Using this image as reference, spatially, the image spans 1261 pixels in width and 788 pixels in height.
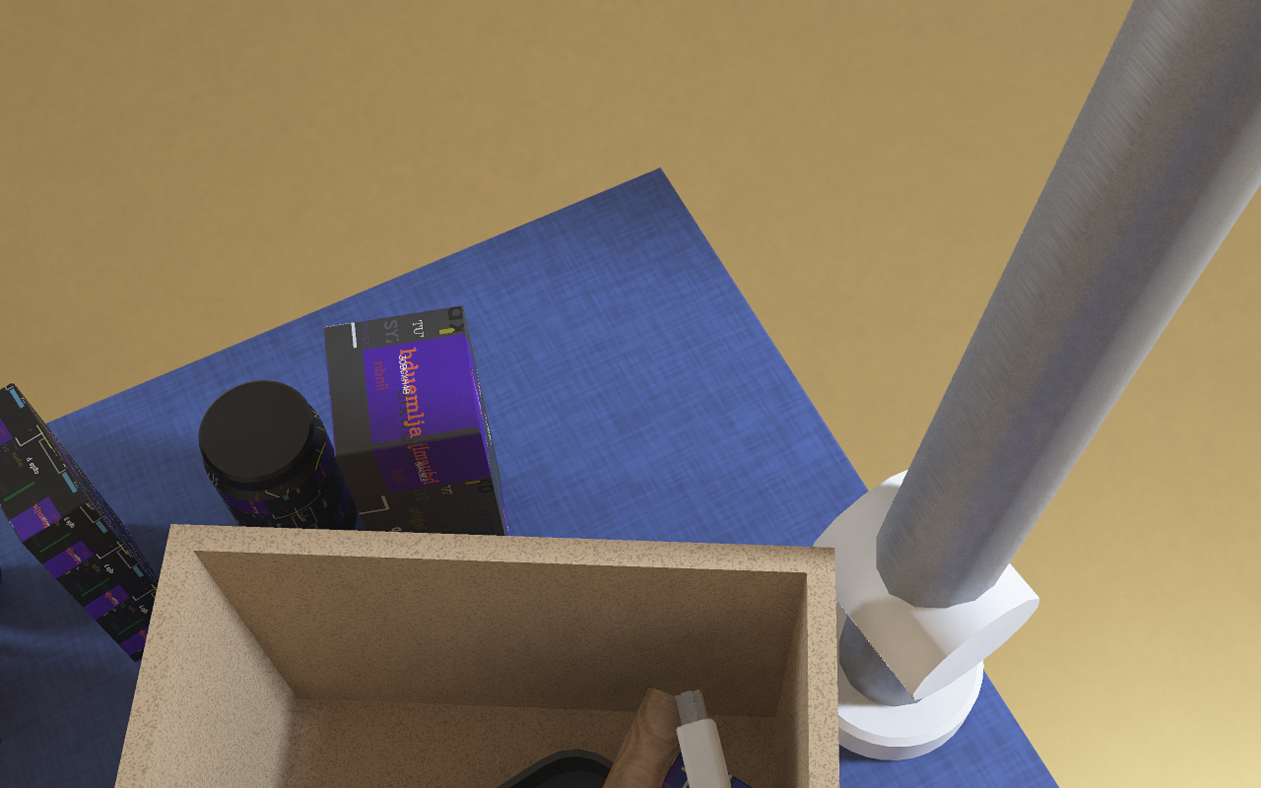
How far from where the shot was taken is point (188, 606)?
26.30 inches

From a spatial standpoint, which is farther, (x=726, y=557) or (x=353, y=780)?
(x=353, y=780)

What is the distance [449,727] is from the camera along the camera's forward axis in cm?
85.1

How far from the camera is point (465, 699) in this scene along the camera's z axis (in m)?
0.848

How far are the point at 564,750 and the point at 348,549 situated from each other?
0.235 metres

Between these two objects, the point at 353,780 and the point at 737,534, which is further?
the point at 737,534

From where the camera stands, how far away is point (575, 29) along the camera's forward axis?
7.337 feet

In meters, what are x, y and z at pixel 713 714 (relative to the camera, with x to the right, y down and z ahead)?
(0.047, 0.183, 0.851)

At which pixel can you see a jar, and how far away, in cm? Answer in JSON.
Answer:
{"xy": [274, 460], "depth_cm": 80.1}

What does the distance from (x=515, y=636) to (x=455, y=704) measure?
12.7 cm

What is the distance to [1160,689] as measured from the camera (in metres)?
1.727

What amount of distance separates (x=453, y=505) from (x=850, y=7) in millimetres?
1648

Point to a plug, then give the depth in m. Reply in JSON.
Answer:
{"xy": [700, 744], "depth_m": 0.676}

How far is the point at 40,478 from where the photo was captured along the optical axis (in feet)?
2.418

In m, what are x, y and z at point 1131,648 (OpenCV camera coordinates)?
(0.588, 0.299, 1.752)

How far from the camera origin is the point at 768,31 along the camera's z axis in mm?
2227

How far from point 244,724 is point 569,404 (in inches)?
11.73

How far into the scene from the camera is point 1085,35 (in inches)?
86.97

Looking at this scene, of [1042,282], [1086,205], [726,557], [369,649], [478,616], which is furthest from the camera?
[369,649]
